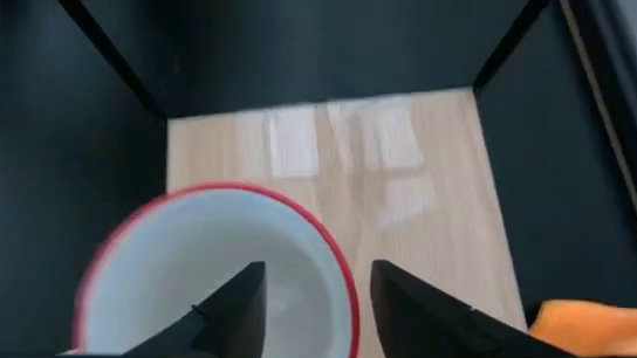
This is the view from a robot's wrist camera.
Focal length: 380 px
**Approach-axis distance from fingertips to the orange-yellow cloth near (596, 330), please.
(1) 8.4cm
(2) 4.2cm**
1

**Aligning with the orange-yellow cloth. Lateral correction? Vertical correction?
(1) left: 17.3cm and down: 8.6cm
(2) left: 17.3cm and up: 8.6cm
(3) right: 17.3cm and up: 8.6cm
(4) right: 17.3cm and down: 8.6cm**
4

